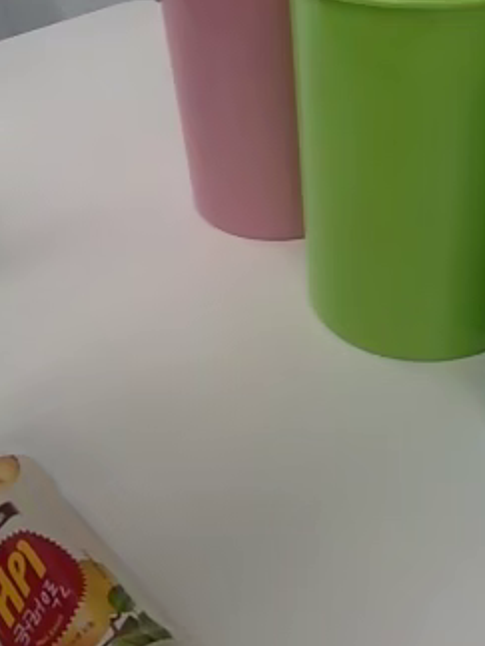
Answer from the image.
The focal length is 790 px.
| the pink bin located at (244, 48) depth value | 52.9 cm |
| farther from camera (the spot at pixel (180, 385) vs the green bin located at (426, 122)) | the spot at pixel (180, 385) |
| straight-line distance the spot at pixel (254, 74) to the pink bin located at (244, 48) | 1.8 cm |
